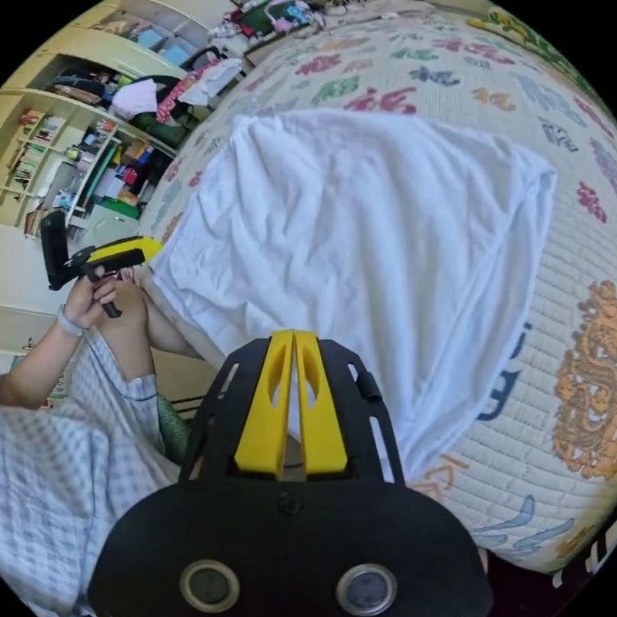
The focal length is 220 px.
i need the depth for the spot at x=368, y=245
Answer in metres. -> 0.185 m.
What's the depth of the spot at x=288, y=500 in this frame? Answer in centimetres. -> 4.0 cm.
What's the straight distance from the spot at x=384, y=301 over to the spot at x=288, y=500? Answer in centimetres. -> 15.5 cm.
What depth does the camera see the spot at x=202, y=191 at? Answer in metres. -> 0.373 m.
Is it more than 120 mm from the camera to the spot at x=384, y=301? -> Yep.
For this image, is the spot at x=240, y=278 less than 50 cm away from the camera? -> Yep.
